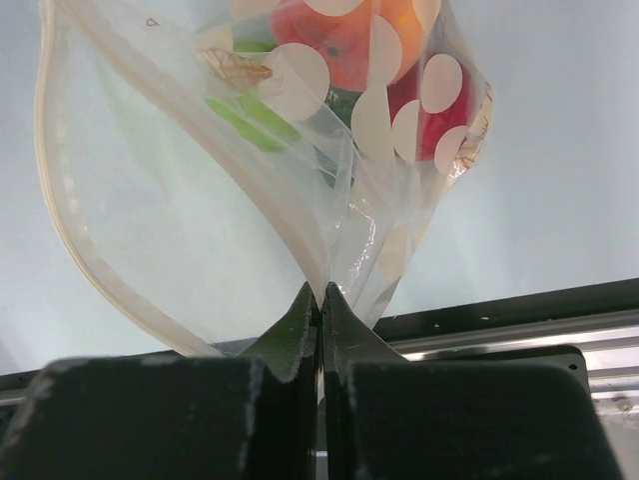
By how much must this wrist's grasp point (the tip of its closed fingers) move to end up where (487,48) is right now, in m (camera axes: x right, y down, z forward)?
(0.112, -0.145, 0.107)

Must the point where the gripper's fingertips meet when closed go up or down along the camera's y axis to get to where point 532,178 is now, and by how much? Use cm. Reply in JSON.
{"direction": "up", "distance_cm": 6.4}

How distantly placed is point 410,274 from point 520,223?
0.096 metres

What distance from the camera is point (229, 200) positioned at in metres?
0.363

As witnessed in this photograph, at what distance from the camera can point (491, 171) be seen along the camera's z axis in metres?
0.289

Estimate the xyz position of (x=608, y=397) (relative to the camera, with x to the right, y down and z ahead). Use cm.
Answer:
(25.4, 13.6, 33.9)

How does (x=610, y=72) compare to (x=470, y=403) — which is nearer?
(x=470, y=403)

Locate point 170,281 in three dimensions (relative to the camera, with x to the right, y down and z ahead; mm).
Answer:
(-158, 41, 414)

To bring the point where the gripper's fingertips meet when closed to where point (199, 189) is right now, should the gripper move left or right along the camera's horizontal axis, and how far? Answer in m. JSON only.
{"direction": "left", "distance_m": 0.112}

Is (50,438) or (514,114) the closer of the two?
(50,438)

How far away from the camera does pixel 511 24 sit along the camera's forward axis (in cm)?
24.9

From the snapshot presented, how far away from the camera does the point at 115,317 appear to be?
0.454 m

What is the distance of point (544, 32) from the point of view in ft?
0.809

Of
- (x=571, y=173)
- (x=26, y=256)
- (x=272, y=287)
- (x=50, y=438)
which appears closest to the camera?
(x=50, y=438)

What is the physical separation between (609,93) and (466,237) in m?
0.134

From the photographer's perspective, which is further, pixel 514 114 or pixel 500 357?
pixel 500 357

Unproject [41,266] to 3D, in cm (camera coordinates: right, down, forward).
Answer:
(-31.9, 2.8, 44.5)

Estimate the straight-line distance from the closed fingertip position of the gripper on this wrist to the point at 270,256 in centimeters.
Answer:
22.8

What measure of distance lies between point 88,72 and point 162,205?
129mm

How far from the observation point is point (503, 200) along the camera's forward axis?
0.296 metres

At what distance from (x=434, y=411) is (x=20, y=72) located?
452 millimetres

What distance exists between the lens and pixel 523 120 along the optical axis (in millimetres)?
270

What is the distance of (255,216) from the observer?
0.361 meters

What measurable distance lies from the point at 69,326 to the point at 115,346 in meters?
0.063

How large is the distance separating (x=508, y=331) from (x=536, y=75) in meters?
0.211

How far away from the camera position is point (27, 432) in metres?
0.032

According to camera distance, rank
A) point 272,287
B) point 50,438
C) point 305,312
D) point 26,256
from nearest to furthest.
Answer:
point 50,438
point 305,312
point 272,287
point 26,256
